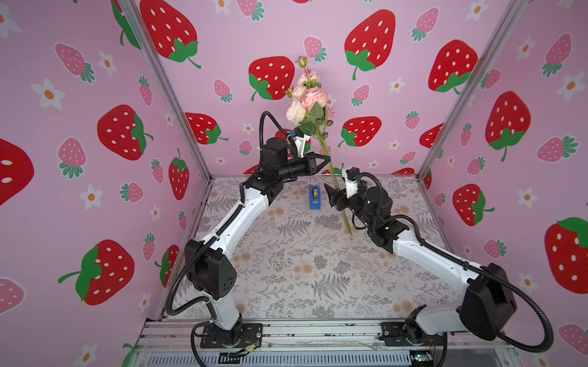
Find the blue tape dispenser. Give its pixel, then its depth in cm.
(315, 191), 108.5 cm
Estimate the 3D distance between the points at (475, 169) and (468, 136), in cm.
14.9
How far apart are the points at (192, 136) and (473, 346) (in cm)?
136.4
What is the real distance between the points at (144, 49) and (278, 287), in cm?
96.5
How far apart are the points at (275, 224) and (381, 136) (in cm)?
66.0
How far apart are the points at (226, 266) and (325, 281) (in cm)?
50.3
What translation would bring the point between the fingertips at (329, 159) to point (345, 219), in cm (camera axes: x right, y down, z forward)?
6.4, 20.0, 8.0
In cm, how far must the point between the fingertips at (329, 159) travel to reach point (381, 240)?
29.4
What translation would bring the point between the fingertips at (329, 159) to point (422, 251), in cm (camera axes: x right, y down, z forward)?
19.1, 24.8, -19.7
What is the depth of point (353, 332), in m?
0.769
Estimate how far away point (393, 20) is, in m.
0.744
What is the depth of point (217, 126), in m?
1.038
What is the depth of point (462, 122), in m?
0.953
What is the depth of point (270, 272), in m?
0.899
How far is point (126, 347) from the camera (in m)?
0.695
